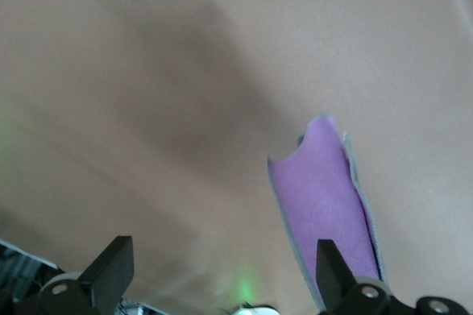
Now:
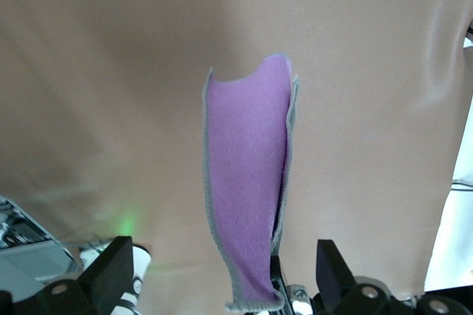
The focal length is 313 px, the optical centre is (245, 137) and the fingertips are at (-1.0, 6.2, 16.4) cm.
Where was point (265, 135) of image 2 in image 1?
[338, 203]
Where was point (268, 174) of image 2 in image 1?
[357, 243]
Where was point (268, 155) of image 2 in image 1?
[350, 223]
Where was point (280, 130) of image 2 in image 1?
[350, 192]
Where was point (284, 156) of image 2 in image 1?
[364, 218]
